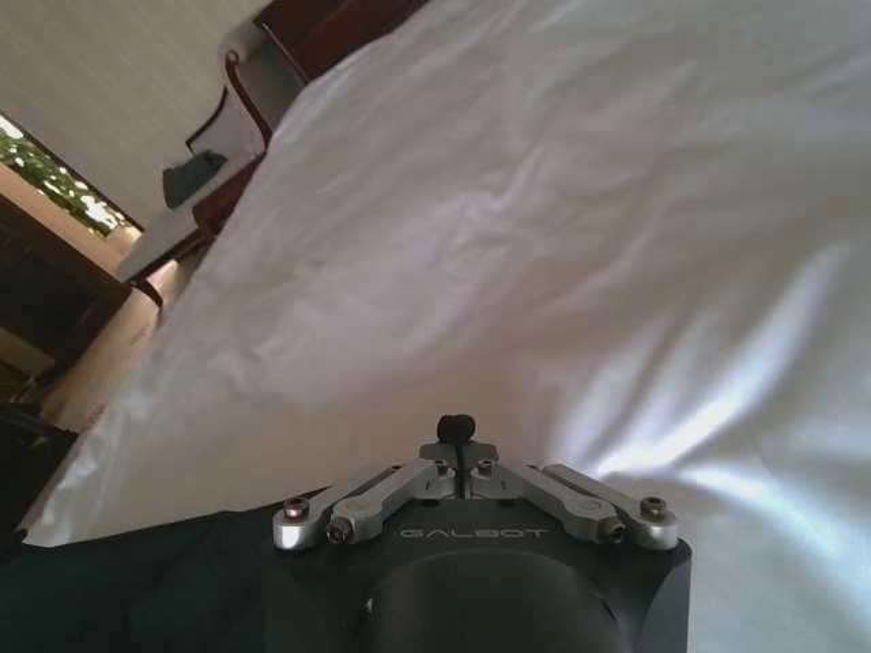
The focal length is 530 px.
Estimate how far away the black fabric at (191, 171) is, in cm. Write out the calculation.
Physical span: about 46.0 cm
Opposite edges: (163, 193), (216, 153)
Span in pixels = sqrt((216 - 163)^2 + (193 - 153)^2) = 66 px
Depth = focal length * physical span / span in pixels = 530 * 46.0 / 66 = 369.4 cm
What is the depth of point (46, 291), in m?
4.326
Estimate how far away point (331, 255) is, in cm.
58.1
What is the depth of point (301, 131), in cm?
117.3
